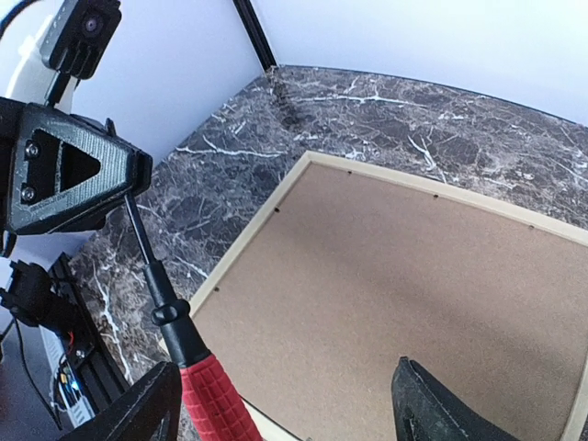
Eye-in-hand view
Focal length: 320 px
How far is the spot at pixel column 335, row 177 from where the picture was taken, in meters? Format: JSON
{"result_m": 0.420}
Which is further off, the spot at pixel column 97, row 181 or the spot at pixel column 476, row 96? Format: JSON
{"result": "spot at pixel column 476, row 96"}
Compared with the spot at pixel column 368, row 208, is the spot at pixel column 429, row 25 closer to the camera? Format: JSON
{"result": false}
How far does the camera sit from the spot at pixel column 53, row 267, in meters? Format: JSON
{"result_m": 0.566}
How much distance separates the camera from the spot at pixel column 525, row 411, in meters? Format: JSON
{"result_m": 0.183}
